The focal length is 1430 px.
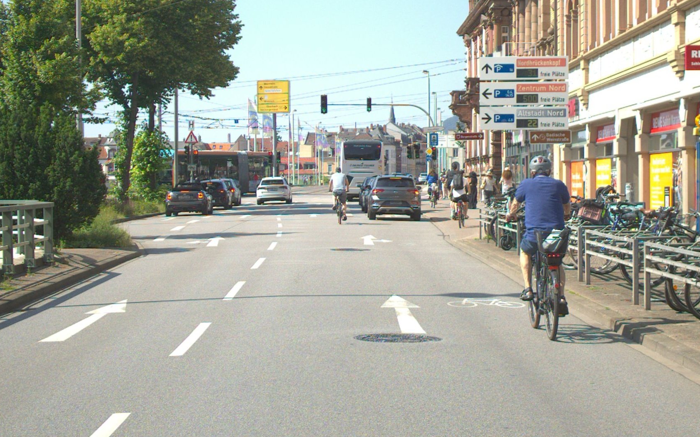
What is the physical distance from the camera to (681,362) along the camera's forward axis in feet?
39.8

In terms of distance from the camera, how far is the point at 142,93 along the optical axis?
59050 mm

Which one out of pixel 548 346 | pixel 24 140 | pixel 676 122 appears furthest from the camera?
pixel 676 122

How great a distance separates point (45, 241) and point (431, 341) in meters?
13.4

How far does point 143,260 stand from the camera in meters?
27.8

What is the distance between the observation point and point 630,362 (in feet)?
40.0

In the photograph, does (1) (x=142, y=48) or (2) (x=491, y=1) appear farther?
(2) (x=491, y=1)

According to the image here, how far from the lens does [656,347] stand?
13277 mm

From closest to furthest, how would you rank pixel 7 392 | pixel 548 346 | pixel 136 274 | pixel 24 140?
1. pixel 7 392
2. pixel 548 346
3. pixel 136 274
4. pixel 24 140

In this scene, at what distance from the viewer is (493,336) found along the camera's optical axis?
1414 centimetres

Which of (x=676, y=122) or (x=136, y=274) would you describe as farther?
(x=676, y=122)

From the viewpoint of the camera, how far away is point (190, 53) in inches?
2255

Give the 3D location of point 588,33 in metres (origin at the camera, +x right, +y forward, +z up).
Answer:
(7.81, 46.54, 6.01)

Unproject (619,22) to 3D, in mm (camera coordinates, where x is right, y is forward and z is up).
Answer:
(7807, 41125, 5635)

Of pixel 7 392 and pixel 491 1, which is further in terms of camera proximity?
pixel 491 1

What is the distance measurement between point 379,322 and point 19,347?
3798 millimetres

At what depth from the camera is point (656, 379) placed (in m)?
11.1

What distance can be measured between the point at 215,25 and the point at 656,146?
25092 millimetres

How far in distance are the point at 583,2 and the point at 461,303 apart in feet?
105

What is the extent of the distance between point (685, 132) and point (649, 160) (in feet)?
9.74

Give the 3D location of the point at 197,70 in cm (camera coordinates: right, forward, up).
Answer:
(-609, 5677, 585)

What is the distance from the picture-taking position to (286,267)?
78.7 ft

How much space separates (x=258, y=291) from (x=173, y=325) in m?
4.01
